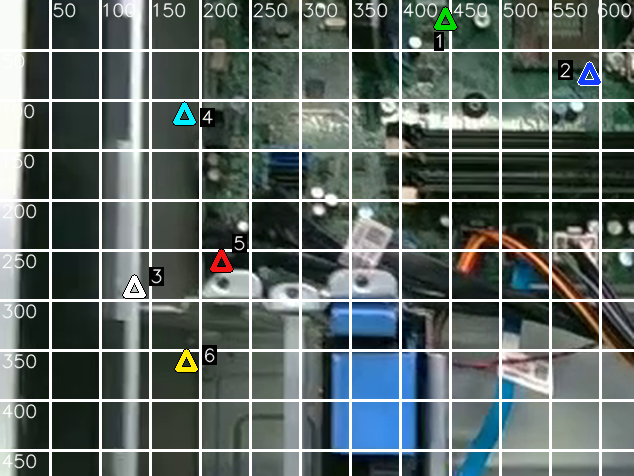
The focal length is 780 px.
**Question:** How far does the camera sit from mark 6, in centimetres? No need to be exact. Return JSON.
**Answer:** {"estimate_cm": 34}

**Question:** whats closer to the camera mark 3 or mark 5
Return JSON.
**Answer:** {"estimate": "mark 3"}

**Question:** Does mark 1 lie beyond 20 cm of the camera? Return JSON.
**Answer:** {"estimate": true}

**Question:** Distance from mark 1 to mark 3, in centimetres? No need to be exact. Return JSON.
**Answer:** {"estimate_cm": 22}

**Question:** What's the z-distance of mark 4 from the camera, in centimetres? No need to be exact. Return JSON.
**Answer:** {"estimate_cm": 33}

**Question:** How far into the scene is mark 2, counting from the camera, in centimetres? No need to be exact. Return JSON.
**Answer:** {"estimate_cm": 35}

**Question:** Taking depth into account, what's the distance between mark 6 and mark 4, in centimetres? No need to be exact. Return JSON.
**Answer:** {"estimate_cm": 10}

